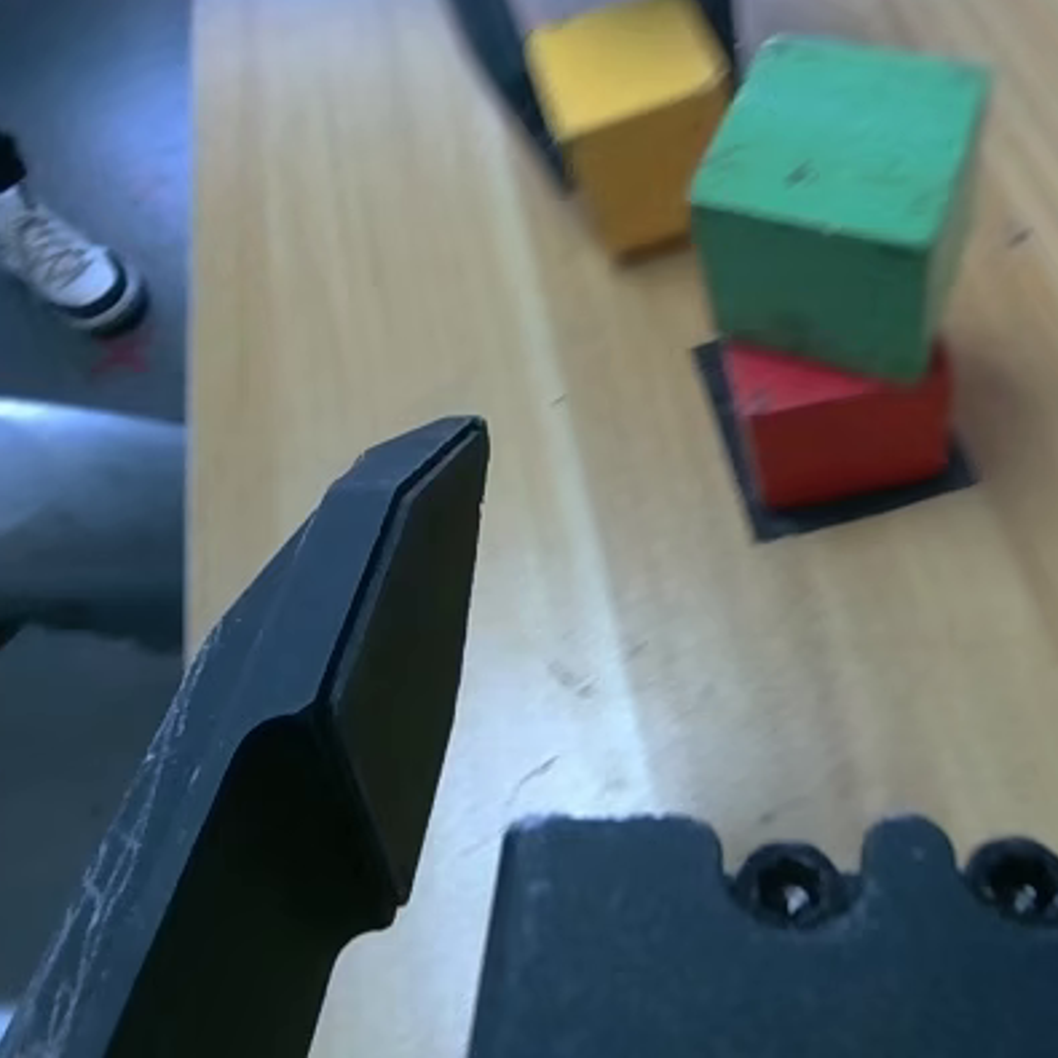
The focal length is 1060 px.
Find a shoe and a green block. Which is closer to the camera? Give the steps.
Shoe: at (76, 274), depth: about 136.2 cm
Green block: at (831, 188), depth: about 16.9 cm
Depths: 16.9 < 136.2
Closer: green block
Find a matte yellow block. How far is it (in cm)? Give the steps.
Pixel: (633, 87)
Endpoints: (608, 8), (684, 234)
Apparent size = sqrt((684 - 608)^2 + (234 - 8)^2) = 238 px
Real size: about 5.8 cm
Distance = focal length * real size / apparent size = 1060 * 5.8 / 238 = 25.8 cm
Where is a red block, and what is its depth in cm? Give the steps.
Pixel: (831, 435)
Endpoints: (740, 425), (949, 425)
Apparent size = 949 - 740 = 209 px
Real size: about 4.3 cm
Distance = focal length * real size / apparent size = 1060 * 4.3 / 209 = 21.8 cm
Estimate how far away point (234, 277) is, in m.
0.286
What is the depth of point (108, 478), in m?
0.449
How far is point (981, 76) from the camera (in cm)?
17.8
